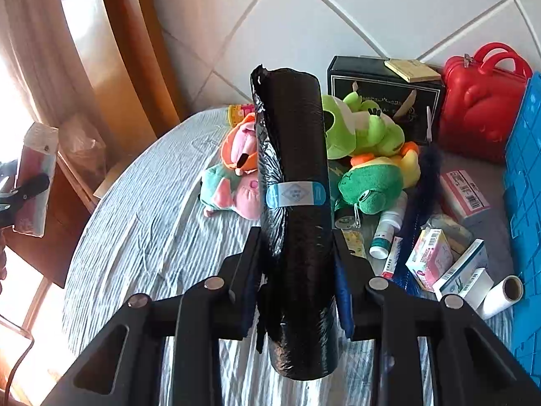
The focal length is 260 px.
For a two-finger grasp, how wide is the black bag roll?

My estimate is 2.9 cm.

